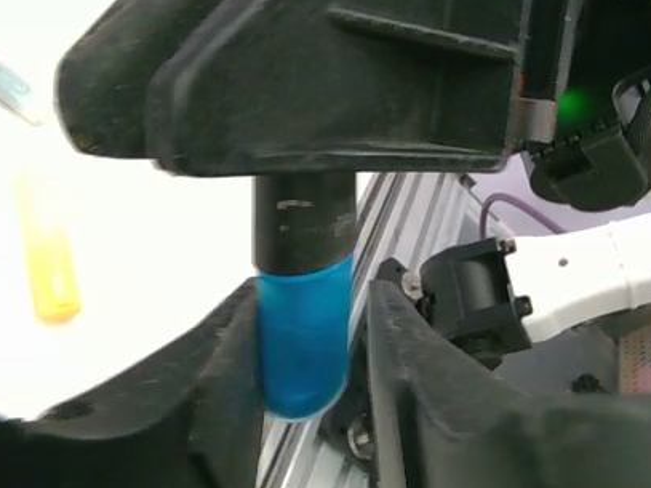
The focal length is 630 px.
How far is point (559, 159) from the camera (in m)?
0.24
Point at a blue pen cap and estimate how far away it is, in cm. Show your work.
Position in the image: (303, 308)
Edges: (259, 338), (347, 338)
Apparent size = 347 - 259 = 88 px
True size: about 1.8 cm
Depth = focal length * true size / apparent size = 630 * 1.8 / 88 = 12.9 cm
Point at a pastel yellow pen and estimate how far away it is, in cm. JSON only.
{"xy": [47, 248], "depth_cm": 37.4}
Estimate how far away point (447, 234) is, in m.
0.70
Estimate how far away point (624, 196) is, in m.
0.25
